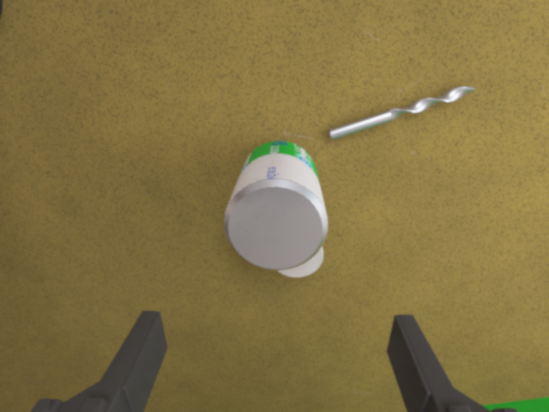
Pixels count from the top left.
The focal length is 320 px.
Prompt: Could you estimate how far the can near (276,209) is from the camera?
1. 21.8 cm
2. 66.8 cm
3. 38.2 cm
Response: 1.

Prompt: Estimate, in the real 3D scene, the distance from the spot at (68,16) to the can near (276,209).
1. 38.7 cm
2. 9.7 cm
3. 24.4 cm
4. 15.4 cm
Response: 3.

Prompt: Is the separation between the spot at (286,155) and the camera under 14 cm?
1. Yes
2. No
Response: 2.

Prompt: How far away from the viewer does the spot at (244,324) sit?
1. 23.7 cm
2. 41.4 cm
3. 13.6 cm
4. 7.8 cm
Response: 2.

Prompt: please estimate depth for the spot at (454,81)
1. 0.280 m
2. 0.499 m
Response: 1.

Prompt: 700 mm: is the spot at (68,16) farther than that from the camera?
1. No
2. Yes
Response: 1.

